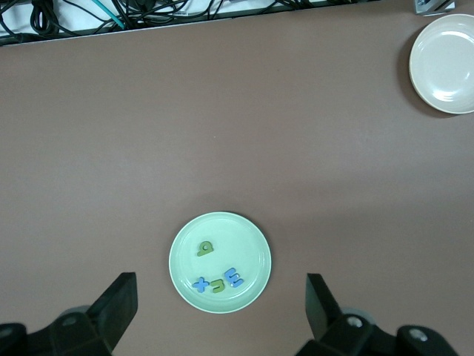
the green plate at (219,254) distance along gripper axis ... 41 centimetres
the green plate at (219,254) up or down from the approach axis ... down
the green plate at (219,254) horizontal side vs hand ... left
